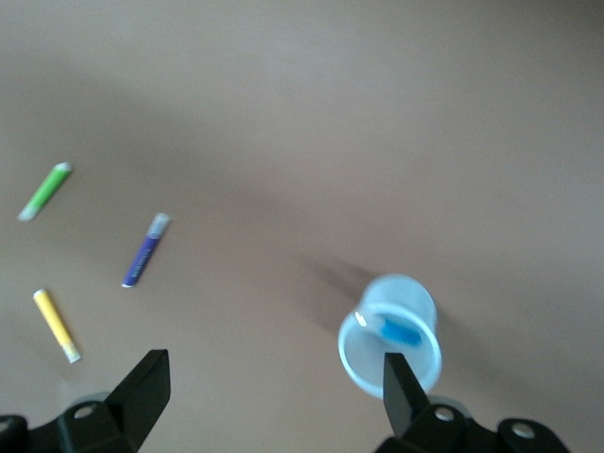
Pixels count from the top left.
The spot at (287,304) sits 458 mm from the camera.
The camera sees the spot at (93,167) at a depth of 527 mm.
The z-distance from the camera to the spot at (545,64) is 327 mm.
